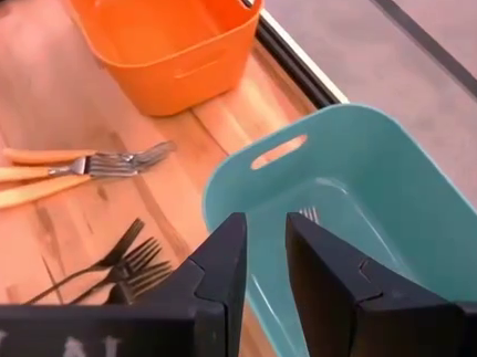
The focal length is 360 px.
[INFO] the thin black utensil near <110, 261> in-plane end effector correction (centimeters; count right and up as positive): -14.6, -16.6
